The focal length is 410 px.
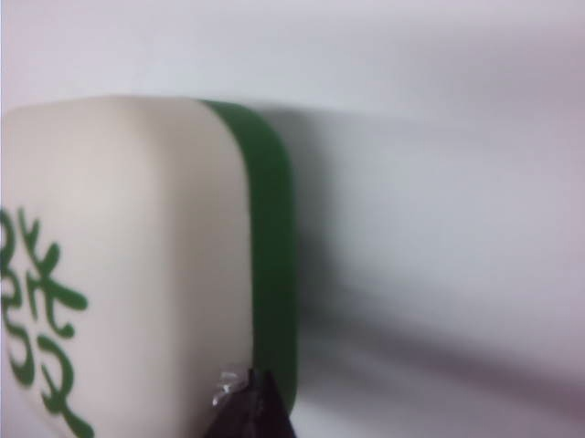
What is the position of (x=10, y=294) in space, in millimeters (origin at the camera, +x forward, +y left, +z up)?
(106, 73, -19)

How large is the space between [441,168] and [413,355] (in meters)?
0.06

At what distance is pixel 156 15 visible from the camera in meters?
0.15

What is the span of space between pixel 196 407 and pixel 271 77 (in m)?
0.10

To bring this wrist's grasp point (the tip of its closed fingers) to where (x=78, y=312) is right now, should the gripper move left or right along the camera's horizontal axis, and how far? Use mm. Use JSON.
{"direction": "left", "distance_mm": 37}

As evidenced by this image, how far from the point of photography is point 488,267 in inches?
4.71

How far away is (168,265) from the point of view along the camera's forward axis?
0.09 meters

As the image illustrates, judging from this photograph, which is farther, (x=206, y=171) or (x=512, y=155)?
(x=512, y=155)

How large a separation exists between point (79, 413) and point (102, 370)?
0.01 metres

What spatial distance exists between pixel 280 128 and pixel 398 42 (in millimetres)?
44

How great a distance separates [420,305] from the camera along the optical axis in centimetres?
13.0

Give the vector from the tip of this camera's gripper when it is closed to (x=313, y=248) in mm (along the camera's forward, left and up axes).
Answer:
(45, -14, 27)

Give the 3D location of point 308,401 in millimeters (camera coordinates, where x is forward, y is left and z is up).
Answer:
(155, -4, -68)

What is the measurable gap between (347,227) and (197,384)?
0.07 metres

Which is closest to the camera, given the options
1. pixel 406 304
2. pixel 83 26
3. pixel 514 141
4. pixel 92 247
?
pixel 92 247

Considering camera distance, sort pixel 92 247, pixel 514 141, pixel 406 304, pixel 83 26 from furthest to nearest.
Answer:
pixel 83 26 → pixel 406 304 → pixel 514 141 → pixel 92 247

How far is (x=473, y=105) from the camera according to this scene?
4.44 inches

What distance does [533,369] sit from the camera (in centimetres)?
12.0

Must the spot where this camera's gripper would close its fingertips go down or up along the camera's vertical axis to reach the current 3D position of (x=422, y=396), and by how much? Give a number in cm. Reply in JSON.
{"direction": "down", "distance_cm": 2.1}

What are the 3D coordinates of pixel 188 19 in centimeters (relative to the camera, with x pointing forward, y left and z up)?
(14.2, 3.7, 6.7)

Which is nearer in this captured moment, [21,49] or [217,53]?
[217,53]

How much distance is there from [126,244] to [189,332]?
2.3 centimetres

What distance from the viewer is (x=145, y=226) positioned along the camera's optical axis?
8.3cm

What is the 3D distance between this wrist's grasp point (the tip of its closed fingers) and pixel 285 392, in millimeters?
41

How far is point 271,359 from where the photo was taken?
11.5 cm

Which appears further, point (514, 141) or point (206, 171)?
point (514, 141)

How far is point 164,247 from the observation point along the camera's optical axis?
84 millimetres
